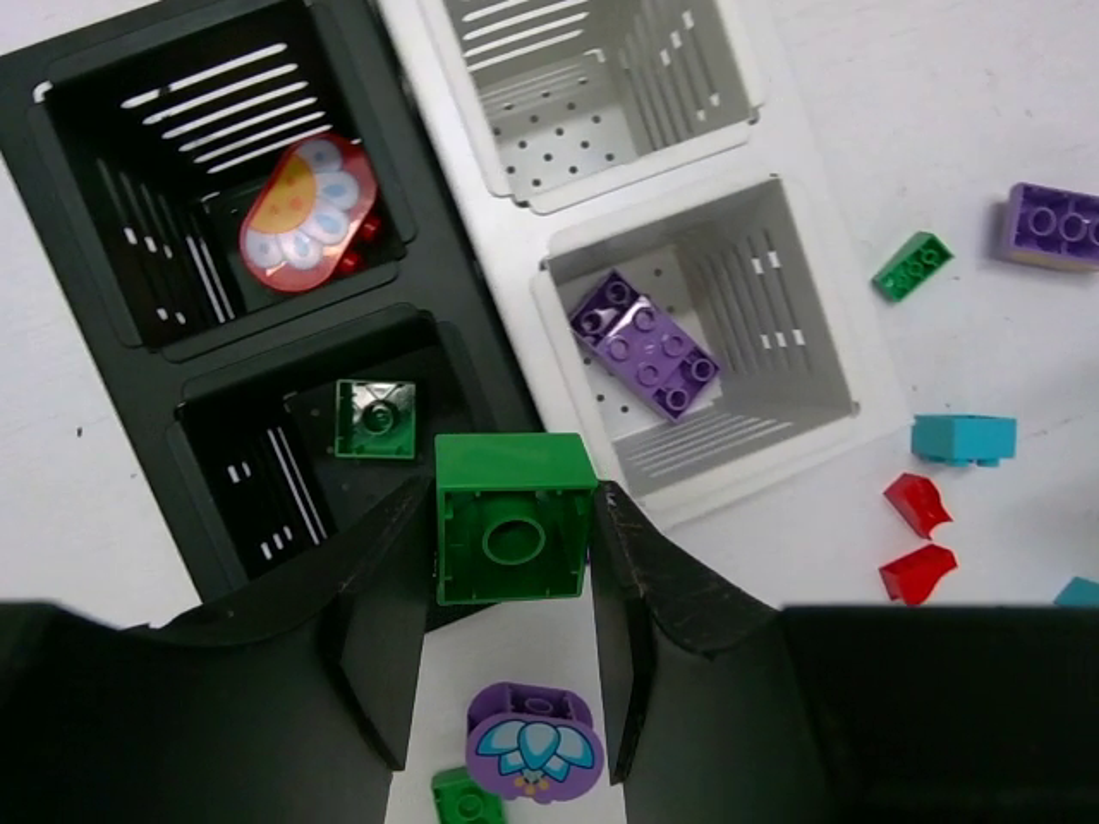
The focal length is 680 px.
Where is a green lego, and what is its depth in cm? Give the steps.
Position in the image: (517, 493)
Edges: (516, 435), (516, 599)
Apparent size = 599 - 435 = 164 px
Actual size ≈ 3.4 cm
Distance = focal length × actual size / apparent size = 680 × 3.4 / 164 = 14.1 cm
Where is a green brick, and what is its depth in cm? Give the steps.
Position in the image: (375, 412)
Edges: (337, 418), (415, 421)
Apparent size = √((415 - 337)² + (421 - 418)²) = 78 px
Actual size ≈ 3.2 cm
Distance = focal length × actual size / apparent size = 680 × 3.2 / 78 = 27.9 cm
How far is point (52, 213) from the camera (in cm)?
17.9
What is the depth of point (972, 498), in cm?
34.8
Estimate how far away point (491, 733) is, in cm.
30.0
